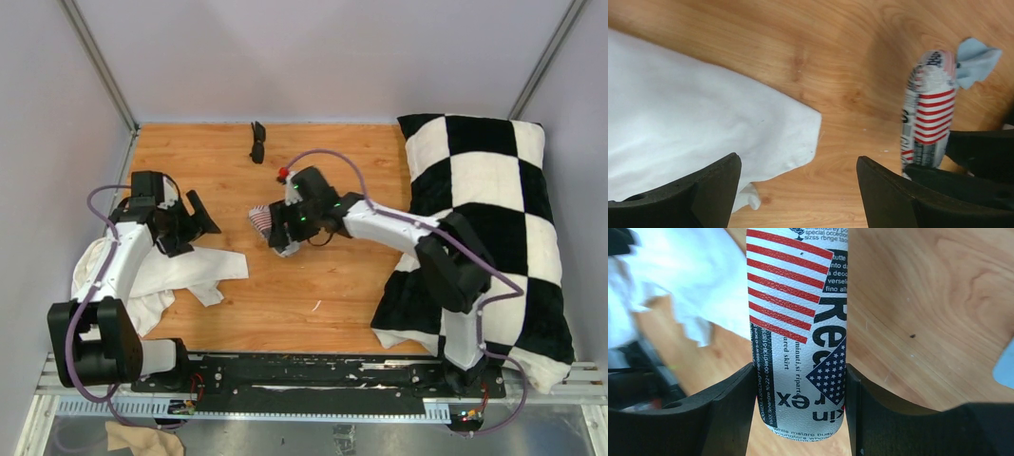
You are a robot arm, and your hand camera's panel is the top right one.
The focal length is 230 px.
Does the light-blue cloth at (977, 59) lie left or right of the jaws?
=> right
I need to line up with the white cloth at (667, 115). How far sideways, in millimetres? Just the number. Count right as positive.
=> -99
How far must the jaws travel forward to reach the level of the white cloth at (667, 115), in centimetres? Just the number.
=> 3.3
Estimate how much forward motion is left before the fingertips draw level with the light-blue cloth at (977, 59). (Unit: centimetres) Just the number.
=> 21.3
